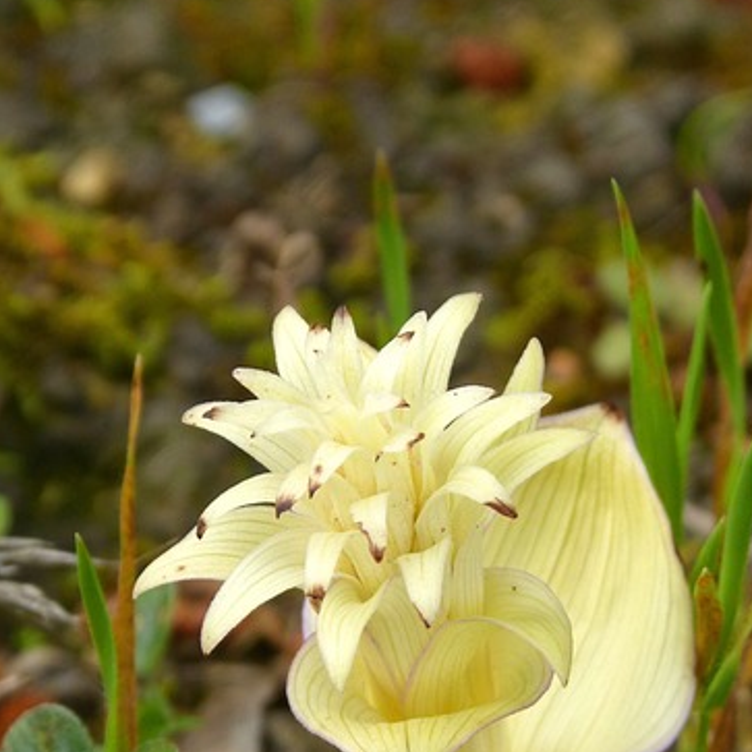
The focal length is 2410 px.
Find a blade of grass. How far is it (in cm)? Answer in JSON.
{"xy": [129, 581], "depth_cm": 25.8}
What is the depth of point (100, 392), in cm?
36.9
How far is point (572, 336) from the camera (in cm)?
38.6
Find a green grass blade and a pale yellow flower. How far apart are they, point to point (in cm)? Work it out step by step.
Green grass blade: at (651, 380), depth ~ 26.5 cm
Pale yellow flower: at (442, 688), depth ~ 24.8 cm
Difference across the image ~ 4.1 cm
Depth difference = 26.5 - 24.8 = 1.7 cm
Distance = sqrt(difference across the image**2 + depth difference**2) = sqrt(4.1**2 + 1.7**2) = 4.4 cm
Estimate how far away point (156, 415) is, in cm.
36.8
